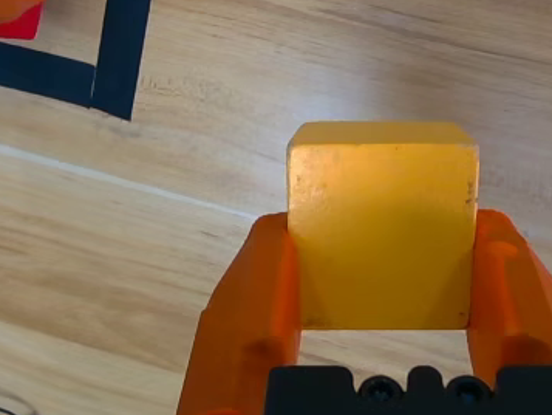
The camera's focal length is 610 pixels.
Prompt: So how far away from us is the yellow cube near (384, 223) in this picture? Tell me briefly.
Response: Its depth is about 12.5 centimeters.

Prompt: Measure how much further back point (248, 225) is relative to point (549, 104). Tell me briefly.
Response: The gap is 4.5 centimeters.

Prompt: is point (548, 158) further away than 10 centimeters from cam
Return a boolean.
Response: True

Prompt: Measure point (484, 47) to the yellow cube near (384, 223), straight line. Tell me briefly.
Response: Best guess: 15.1 centimeters.

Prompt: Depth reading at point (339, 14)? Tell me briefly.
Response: Close to 25.3 centimeters.

